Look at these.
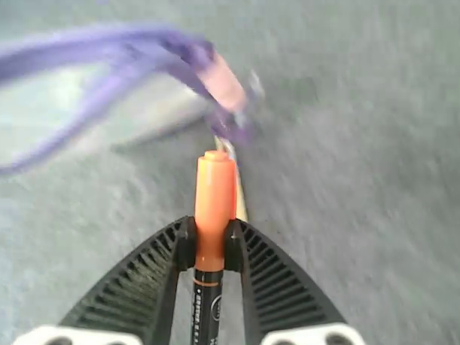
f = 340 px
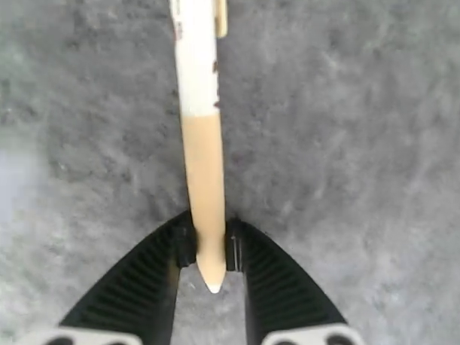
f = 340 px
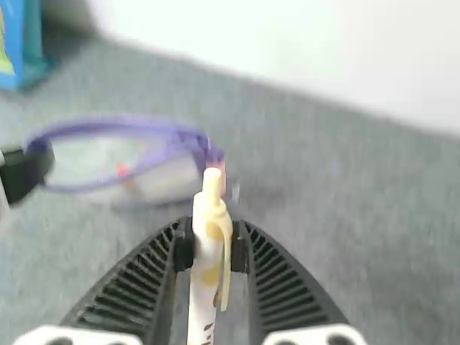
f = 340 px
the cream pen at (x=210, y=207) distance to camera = 11.6 centimeters
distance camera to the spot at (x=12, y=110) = 55.5 centimeters
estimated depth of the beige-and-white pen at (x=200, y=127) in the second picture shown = 10.0 centimeters
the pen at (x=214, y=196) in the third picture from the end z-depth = 13.0 centimeters
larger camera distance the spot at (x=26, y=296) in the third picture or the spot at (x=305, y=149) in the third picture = the spot at (x=305, y=149) in the third picture
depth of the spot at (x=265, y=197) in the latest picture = 43.2 centimeters
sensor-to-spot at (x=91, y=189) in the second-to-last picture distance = 11.6 centimeters
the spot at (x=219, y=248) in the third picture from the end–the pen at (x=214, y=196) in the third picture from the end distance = 2.0 centimeters
